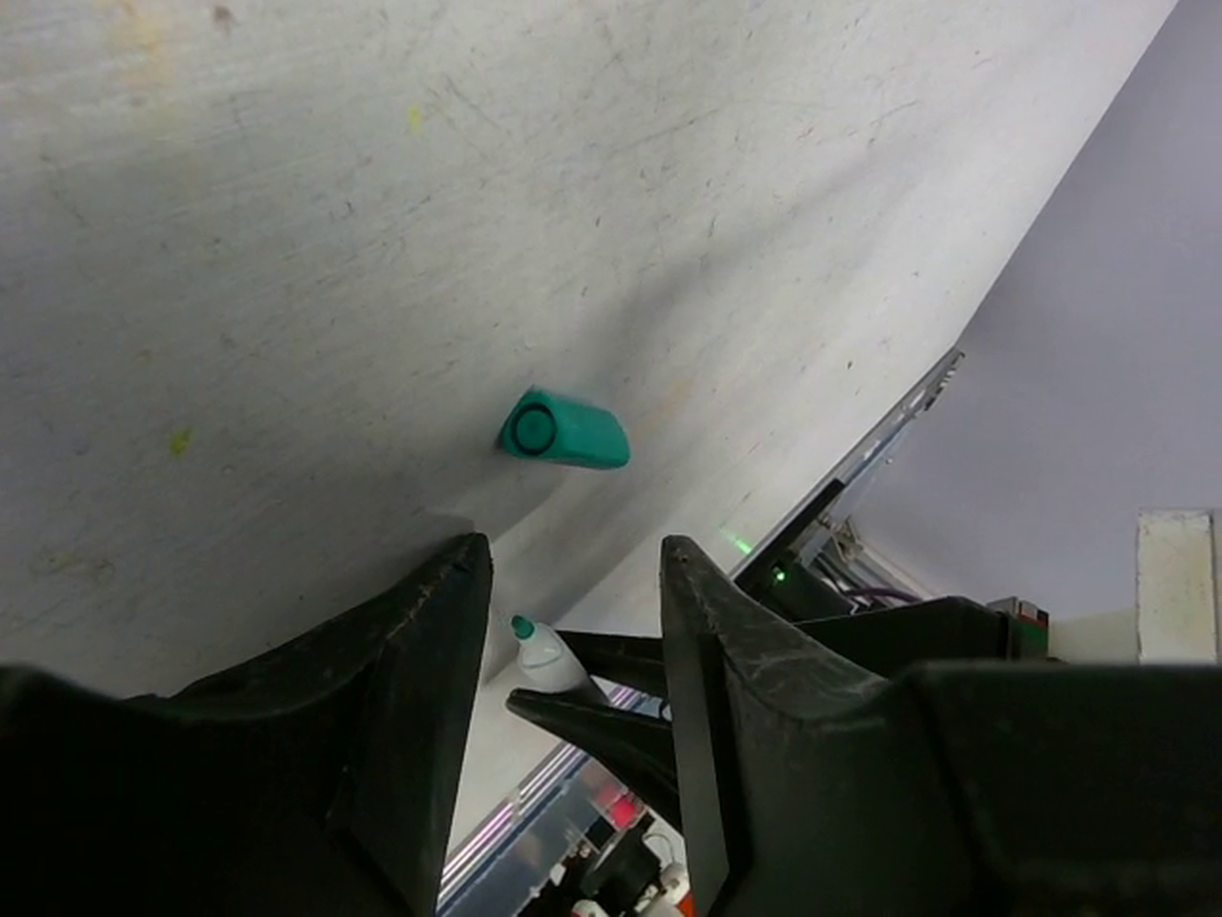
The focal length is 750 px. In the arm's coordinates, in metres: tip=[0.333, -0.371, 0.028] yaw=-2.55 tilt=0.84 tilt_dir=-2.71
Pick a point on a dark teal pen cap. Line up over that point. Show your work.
Dark teal pen cap: at (548, 428)
Where the gripper would land: (513, 502)
Gap right in the image ≈ 0.005 m
Gap up in the image ≈ 0.028 m
Image right, in the arm's axes = (cos(yaw), sin(yaw)) = (cos(-2.55), sin(-2.55)) = (-0.830, -0.558)
Image up, in the arm's axes = (-sin(yaw), cos(yaw)) = (0.558, -0.830)
Move = gap right × image right + gap up × image up = 0.005 × (-0.830, -0.558) + 0.028 × (0.558, -0.830) = (0.011, -0.026) m
Target = tip + move = (0.333, -0.371) + (0.011, -0.026) = (0.344, -0.397) m
Length of the move = √(0.011² + (-0.026)²) = 0.028 m
Lined up before the move (within 0.02 m)? 0.028 ≥ 0.02, so no
